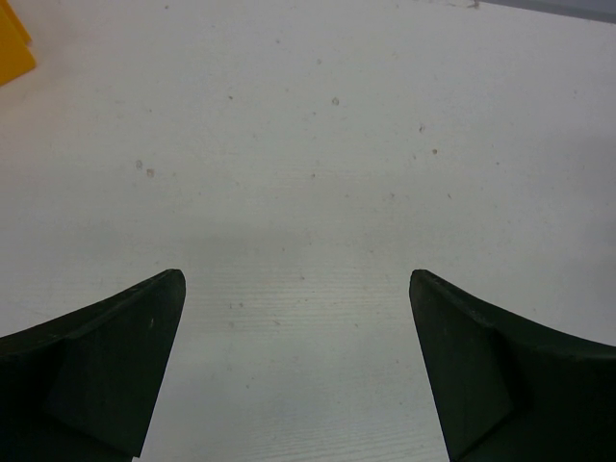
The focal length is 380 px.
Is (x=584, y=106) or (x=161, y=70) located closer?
(x=161, y=70)

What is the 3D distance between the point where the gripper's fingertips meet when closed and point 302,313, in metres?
0.153

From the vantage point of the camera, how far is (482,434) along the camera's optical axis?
0.089 meters

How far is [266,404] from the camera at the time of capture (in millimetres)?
271

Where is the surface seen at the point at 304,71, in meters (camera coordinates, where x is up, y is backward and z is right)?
(0.157, -0.362, -0.009)

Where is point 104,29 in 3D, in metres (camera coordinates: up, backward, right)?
(0.181, -0.328, -0.185)

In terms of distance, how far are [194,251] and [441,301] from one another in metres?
0.218

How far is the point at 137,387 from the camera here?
0.359 feet

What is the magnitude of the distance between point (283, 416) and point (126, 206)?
0.198 metres

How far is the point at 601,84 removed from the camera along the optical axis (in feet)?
1.500

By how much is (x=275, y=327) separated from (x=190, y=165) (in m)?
0.150

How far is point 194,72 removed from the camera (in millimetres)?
335

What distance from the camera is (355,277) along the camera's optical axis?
0.314m

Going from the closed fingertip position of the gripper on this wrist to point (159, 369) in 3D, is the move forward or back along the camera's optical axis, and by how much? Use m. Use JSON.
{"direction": "back", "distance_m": 0.023}

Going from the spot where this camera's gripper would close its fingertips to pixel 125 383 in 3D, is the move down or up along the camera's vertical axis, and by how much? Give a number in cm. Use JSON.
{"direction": "down", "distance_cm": 1.7}

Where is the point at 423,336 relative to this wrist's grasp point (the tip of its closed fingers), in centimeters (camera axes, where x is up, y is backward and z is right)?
(-1.2, 1.4, 4.8)

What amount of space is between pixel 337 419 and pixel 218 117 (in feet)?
0.870

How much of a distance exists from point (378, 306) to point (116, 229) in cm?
21.5

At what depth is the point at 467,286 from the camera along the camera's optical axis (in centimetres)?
33.7

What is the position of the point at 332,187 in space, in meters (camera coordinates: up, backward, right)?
(0.041, -0.333, 0.016)

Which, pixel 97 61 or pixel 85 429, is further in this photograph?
pixel 97 61

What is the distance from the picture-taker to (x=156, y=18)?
342 mm

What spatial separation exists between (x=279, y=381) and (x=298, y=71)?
27.9 cm

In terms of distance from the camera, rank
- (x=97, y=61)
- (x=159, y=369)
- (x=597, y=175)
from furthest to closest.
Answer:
1. (x=597, y=175)
2. (x=97, y=61)
3. (x=159, y=369)

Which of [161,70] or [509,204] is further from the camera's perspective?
[509,204]

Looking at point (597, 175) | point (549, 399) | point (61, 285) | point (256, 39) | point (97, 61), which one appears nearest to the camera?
point (549, 399)

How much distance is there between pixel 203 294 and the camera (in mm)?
283
